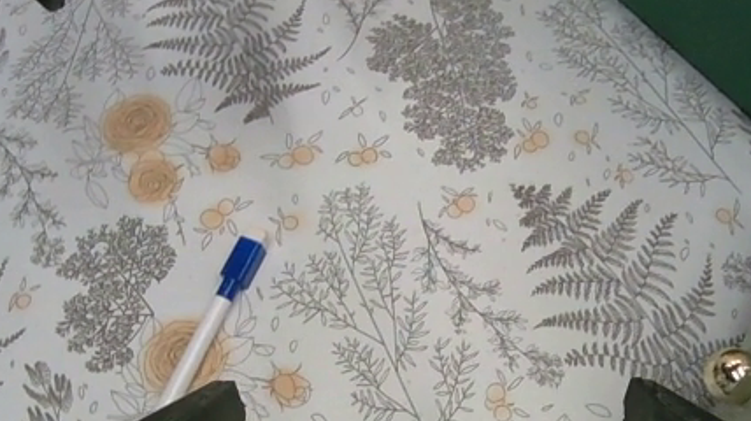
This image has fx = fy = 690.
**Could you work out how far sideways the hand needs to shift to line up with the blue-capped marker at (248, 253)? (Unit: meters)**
0.094 meters to the left

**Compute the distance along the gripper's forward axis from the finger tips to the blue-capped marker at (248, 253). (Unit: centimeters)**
16.1 centimeters

